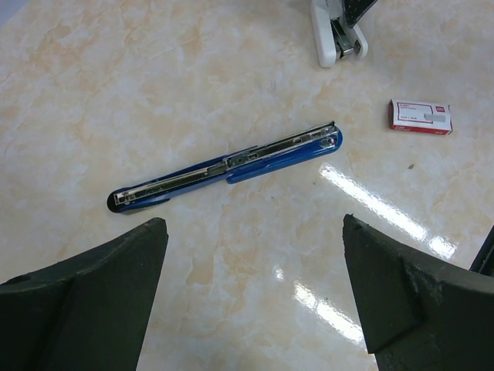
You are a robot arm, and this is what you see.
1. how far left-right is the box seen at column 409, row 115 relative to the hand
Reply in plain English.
The side offset from the fingertips to the box seen at column 409, row 115 works out to 19.1 centimeters to the right.
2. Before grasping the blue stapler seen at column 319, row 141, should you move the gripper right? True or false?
True.
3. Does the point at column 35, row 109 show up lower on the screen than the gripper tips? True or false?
False.
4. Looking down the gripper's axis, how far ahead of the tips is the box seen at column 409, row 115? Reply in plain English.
Projected onto the approach axis, the distance from the fingertips to the box seen at column 409, row 115 comes to 22.3 centimeters.
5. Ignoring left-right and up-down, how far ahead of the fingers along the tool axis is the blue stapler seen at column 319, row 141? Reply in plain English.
Along where the gripper points, the separation between its tips and the blue stapler seen at column 319, row 141 is 19.2 centimeters.
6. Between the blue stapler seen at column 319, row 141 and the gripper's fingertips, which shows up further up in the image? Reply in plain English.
The blue stapler seen at column 319, row 141 is further up in the image.
